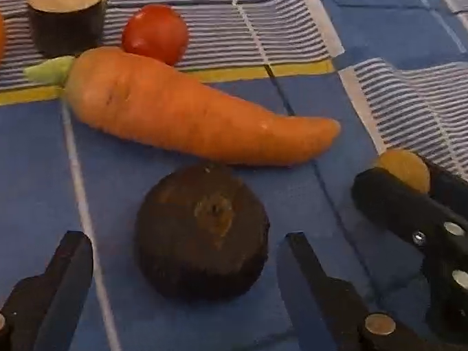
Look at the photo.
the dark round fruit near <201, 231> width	0.04 metres.
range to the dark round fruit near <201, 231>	0.12 metres.
